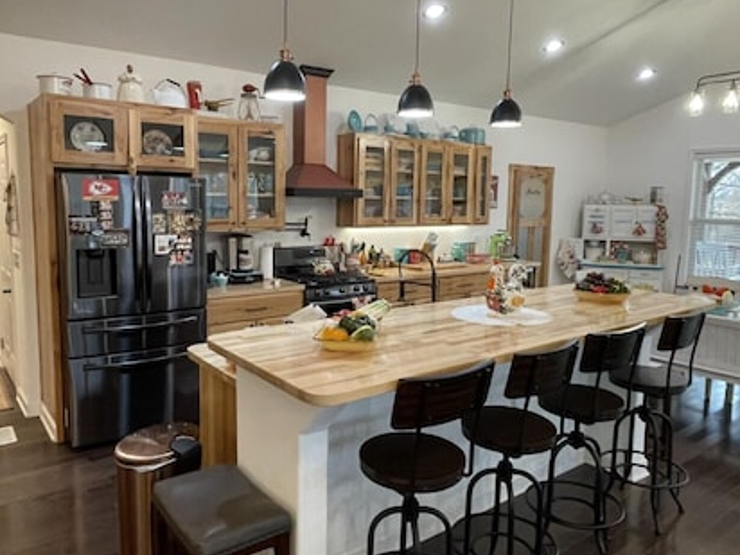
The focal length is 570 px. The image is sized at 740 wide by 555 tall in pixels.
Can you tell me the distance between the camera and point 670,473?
3.02 meters

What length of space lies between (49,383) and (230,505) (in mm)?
2470

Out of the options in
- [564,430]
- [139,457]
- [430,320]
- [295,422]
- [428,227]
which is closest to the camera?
[295,422]

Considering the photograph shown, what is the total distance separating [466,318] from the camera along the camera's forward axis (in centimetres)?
282

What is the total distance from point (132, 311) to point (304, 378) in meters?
2.26

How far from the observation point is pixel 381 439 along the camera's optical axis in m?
2.21

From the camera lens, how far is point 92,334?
11.5 feet

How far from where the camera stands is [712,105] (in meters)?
6.96

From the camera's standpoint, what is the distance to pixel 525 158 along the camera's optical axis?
22.9 feet

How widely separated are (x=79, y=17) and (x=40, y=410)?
8.77ft

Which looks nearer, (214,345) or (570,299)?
(214,345)

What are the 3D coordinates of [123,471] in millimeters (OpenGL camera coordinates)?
(-982, -768, -2270)

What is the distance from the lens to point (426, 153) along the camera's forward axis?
564 cm

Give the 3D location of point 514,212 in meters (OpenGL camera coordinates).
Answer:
(1.75, 0.79, -6.99)

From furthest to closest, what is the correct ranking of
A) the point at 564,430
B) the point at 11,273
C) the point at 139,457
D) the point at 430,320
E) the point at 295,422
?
the point at 11,273 → the point at 564,430 → the point at 430,320 → the point at 139,457 → the point at 295,422

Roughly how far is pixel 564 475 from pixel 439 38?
11.2 ft

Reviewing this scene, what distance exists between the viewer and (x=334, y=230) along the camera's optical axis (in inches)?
215

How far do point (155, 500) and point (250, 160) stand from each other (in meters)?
3.00

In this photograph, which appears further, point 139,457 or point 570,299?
point 570,299

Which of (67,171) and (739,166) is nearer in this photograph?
(67,171)

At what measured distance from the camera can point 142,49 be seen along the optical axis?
161 inches

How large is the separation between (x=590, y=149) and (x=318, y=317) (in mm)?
6219

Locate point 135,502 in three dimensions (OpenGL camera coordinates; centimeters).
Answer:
(-92, -88, -224)
